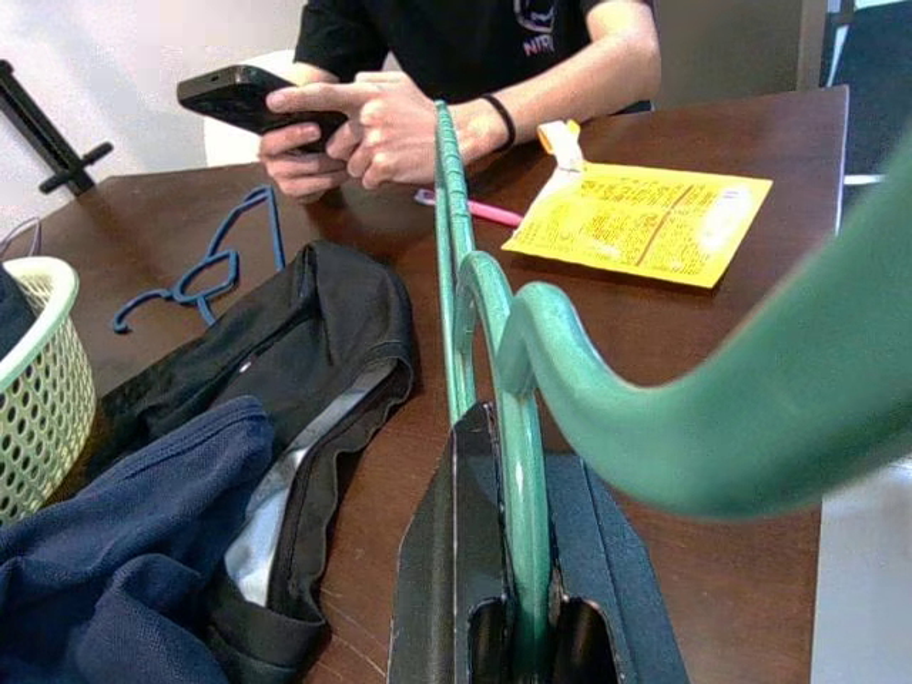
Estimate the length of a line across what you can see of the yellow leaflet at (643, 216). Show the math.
Real size ≈ 13.7 cm
Opposite edges: (538, 197), (743, 235)
Apparent size = sqrt((743 - 538)^2 + (235 - 197)^2) = 208 px
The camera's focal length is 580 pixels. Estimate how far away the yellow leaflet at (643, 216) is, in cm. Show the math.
Depth = focal length * real size / apparent size = 580 * 13.7 / 208 = 38.2 cm
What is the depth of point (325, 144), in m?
0.465
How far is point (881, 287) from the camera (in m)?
0.034
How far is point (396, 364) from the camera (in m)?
0.327
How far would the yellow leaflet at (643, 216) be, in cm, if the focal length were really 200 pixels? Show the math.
Depth = focal length * real size / apparent size = 200 * 13.7 / 208 = 13.2 cm
